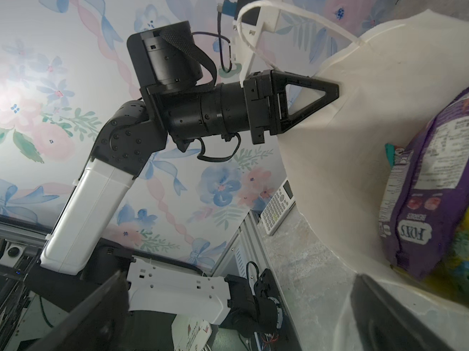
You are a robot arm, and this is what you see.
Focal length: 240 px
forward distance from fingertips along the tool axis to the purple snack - 119 mm
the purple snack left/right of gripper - Right
